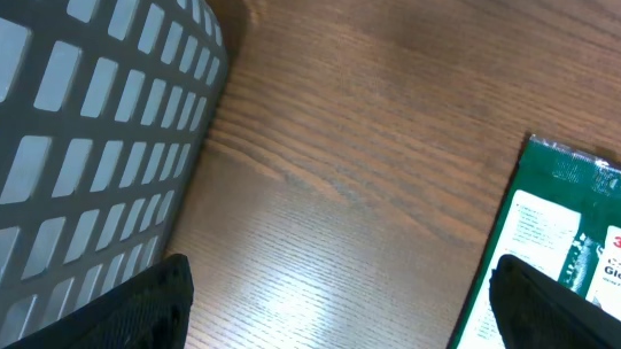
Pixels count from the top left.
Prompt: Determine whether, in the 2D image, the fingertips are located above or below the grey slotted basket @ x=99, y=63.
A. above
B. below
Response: B

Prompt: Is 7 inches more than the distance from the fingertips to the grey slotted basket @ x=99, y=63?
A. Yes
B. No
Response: A

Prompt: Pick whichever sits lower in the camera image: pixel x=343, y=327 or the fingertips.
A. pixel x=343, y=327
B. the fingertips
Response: A

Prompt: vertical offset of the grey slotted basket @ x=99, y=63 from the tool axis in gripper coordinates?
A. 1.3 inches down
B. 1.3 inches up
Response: B

